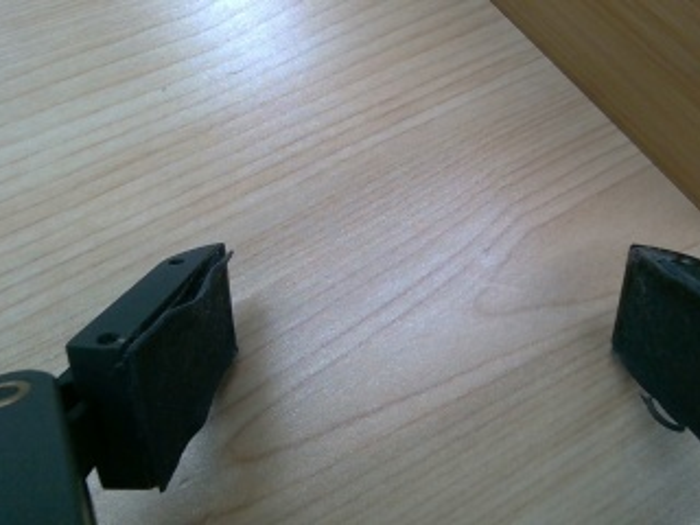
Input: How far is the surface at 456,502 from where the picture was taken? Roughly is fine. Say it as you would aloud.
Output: Nine centimetres
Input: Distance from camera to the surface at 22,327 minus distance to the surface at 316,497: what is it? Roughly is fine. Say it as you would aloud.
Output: Two centimetres
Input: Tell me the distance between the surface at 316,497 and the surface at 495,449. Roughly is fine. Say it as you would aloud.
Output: Four centimetres
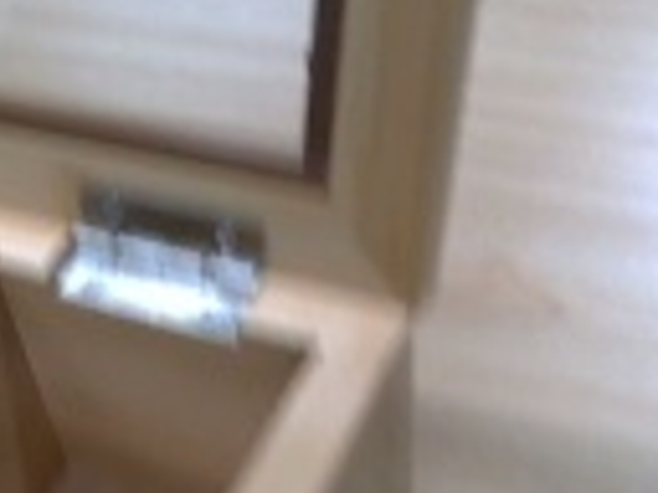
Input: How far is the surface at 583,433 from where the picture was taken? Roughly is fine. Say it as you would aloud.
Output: Twenty-six centimetres
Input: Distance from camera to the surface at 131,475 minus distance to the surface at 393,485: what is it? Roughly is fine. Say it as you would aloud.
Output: Three centimetres
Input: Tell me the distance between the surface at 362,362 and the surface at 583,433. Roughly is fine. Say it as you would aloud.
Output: Nine centimetres
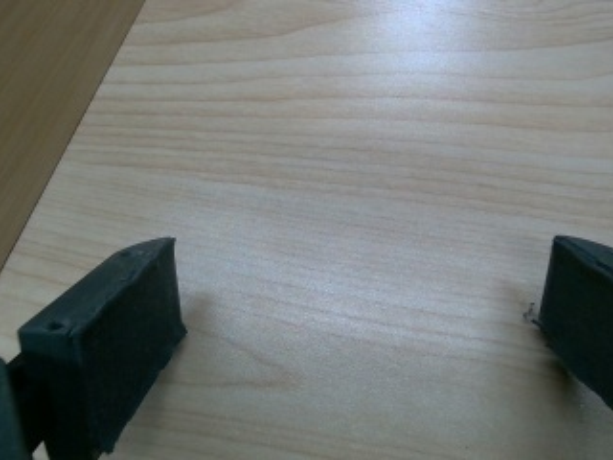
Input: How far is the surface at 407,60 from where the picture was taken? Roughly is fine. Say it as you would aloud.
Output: Fourteen centimetres
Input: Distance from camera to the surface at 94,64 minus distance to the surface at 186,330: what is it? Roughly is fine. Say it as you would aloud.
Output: Four centimetres
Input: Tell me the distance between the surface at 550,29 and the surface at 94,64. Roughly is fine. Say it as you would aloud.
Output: Sixteen centimetres
